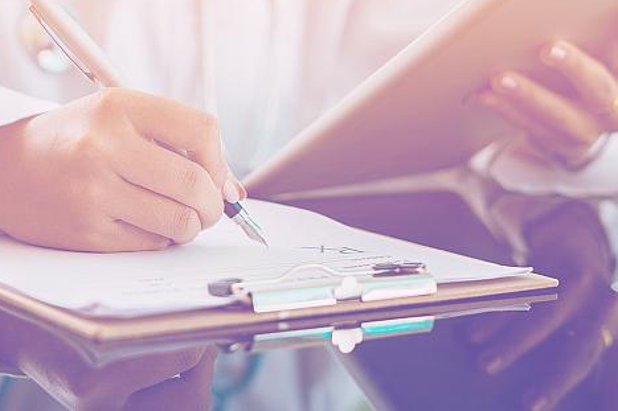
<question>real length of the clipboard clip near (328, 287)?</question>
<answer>89 millimetres</answer>
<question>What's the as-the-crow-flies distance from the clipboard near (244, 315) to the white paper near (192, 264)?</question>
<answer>75 millimetres</answer>
